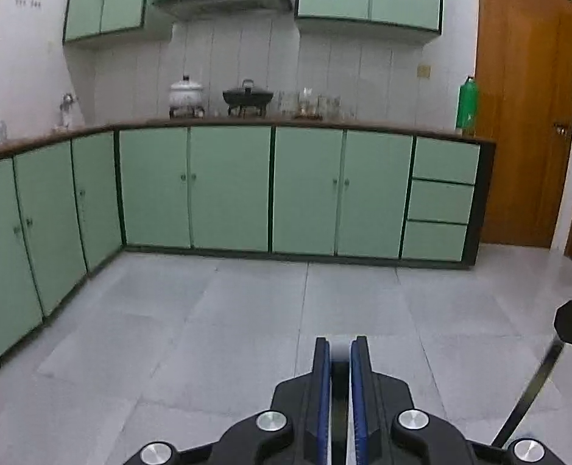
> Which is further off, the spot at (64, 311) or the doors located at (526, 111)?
The doors located at (526, 111).
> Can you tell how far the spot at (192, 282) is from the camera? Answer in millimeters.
1836 millimeters.
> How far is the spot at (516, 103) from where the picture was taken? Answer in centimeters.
208.0 centimeters.
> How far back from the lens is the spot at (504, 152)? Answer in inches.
86.9 inches.
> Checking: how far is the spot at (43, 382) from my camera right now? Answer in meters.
1.057 meters.
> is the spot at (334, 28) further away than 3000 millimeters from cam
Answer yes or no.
No.
